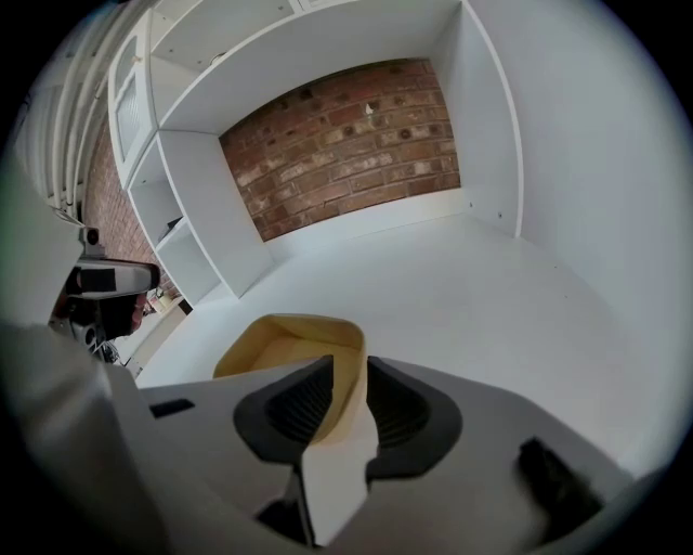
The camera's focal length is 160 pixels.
Depth difference? the surface at [276, 218] vs. the surface at [439, 358]. (in centimeters)
45.1

Which would the camera see as farther away: the surface at [234, 315] or the surface at [295, 136]?
surface at [295, 136]

Which lies at the greater depth: the surface at [214, 179] or the brick wall located at [348, 146]?
brick wall located at [348, 146]

Need to know if the surface at [470, 360] is further from the camera than the surface at [263, 165].
No

How far is it from the brick wall located at [348, 146] over to the surface at [276, 218]? (in centimeters)
37.2

